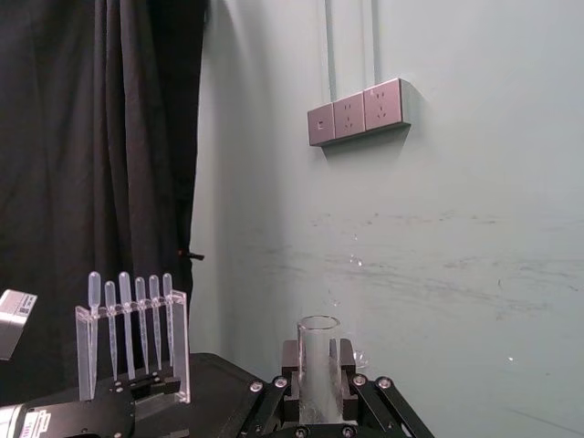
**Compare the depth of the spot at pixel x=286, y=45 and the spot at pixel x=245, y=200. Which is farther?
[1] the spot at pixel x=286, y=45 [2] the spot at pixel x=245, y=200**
[2]

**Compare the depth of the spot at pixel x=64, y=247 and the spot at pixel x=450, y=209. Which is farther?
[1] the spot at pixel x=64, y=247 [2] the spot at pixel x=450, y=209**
[1]

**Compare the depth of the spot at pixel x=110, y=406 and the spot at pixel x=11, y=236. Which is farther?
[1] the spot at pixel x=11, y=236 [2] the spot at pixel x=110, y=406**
[1]

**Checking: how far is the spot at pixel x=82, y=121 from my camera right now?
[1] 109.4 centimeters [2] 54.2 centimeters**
[1]

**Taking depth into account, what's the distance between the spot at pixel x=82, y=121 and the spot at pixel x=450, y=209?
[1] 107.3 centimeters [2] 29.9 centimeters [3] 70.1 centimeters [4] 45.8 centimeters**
[1]

